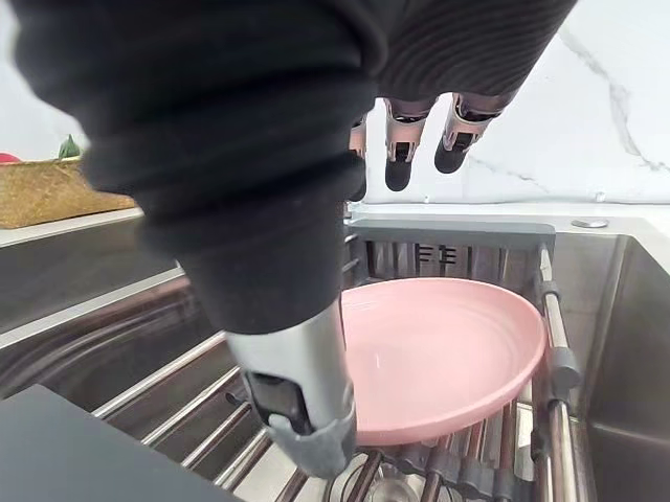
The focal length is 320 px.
How far into the scene is pixel (254, 434), counting from the camera? (in m) Roughly is fine.
approx. 0.22m
Calculate the distance from pixel (254, 434) to pixel (386, 267). (in m) Roughly is fine.
approx. 0.25m
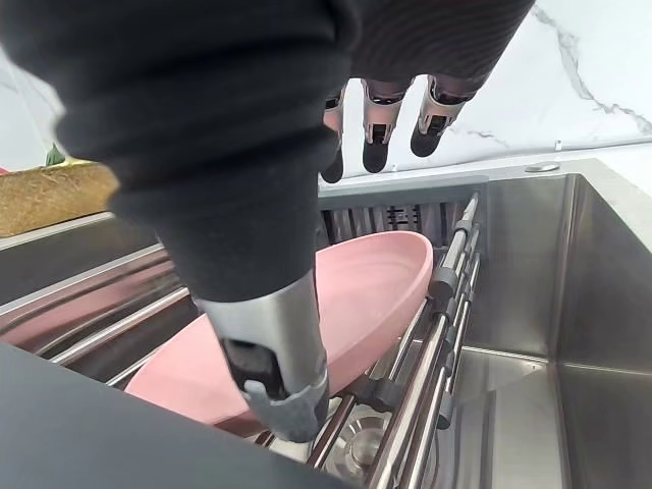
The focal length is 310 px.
How far into the scene is pixel (138, 410), counting from the camera? (in m) Roughly is fine.
approx. 0.10m
Calculate the distance from pixel (577, 34) to pixel (345, 288). (in m) Roughly is fine.
approx. 0.41m
